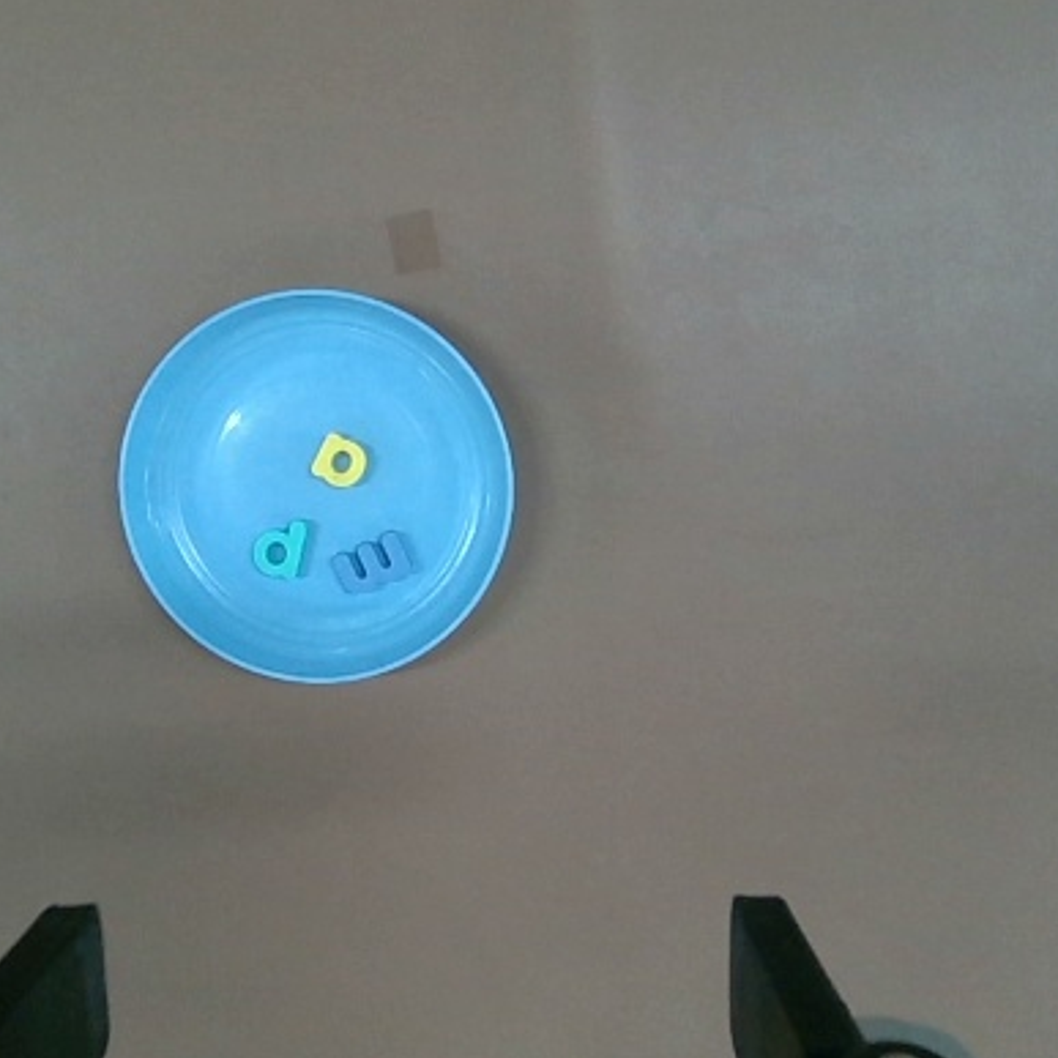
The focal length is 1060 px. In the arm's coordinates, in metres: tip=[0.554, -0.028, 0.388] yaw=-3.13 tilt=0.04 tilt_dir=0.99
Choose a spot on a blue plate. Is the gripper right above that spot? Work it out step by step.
Blue plate: at (315, 485)
Where the gripper would land: (485, 555)
Error right in the image ~ -0.088 m
Error up in the image ~ 0.036 m
Image right, in the arm's axes = (cos(yaw), sin(yaw)) = (cos(-3.13), sin(-3.13)) = (-1.000, -0.012)
Image up, in the arm's axes = (-sin(yaw), cos(yaw)) = (0.012, -1.000)
Move = error right * image right + error up * image up = -0.088 * (-1.000, -0.012) + 0.036 * (0.012, -1.000) = (0.088, -0.035) m
Goal = tip + move = (0.554, -0.028) + (0.088, -0.035) = (0.642, -0.063) m
Distance to move = sqrt(0.088**2 + (-0.035)**2) = 0.095 m
Lined up (within 0.02 m)? 0.095 >= 0.02, so no
